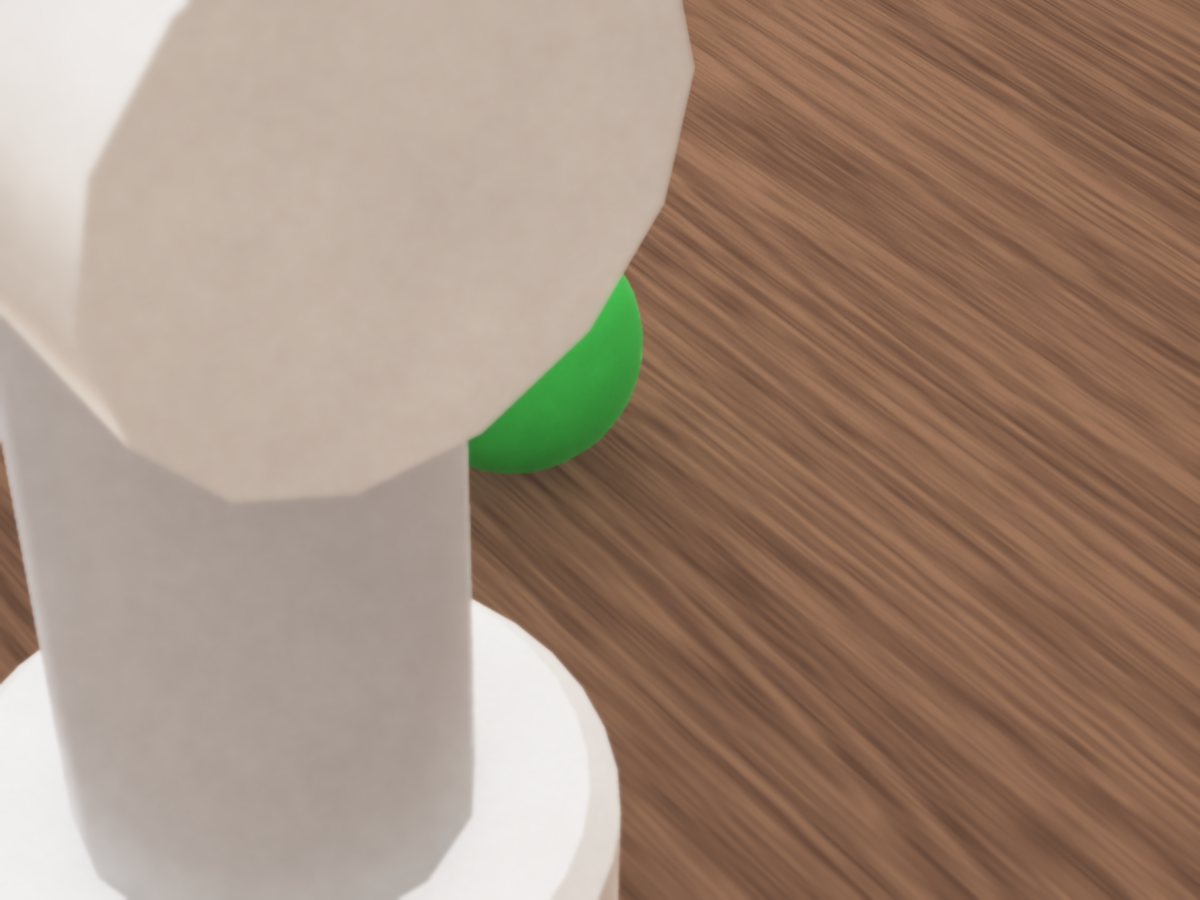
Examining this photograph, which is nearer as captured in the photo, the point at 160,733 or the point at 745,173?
the point at 160,733

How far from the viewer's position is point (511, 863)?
31.7 centimetres

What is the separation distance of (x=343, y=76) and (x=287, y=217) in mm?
14

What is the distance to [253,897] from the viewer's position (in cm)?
30.1

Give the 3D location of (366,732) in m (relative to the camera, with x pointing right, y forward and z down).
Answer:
(-0.026, 0.290, 0.032)

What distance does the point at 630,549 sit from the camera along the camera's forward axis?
411 mm

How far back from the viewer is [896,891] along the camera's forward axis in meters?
0.36

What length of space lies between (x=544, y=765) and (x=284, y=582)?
0.07m

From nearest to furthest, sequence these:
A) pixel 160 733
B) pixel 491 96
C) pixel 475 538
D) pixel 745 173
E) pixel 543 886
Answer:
pixel 491 96 → pixel 160 733 → pixel 543 886 → pixel 475 538 → pixel 745 173

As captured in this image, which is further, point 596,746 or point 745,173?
point 745,173

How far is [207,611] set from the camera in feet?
0.89

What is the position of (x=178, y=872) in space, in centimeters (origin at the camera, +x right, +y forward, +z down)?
(-5.0, 30.1, 5.0)

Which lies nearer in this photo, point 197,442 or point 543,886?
point 197,442

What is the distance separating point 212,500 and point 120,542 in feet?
0.04

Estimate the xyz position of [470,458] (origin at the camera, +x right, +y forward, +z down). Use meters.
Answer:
(-0.021, 0.408, 0.001)

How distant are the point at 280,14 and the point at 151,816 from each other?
118 mm

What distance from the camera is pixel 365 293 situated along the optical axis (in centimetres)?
23.5

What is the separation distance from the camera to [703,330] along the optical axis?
45.3 cm

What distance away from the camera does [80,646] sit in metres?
0.28

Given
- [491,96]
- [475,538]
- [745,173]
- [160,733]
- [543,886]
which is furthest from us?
[745,173]

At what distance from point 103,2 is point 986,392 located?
0.844ft

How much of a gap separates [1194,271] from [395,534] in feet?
0.78

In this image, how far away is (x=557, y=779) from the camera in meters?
0.33
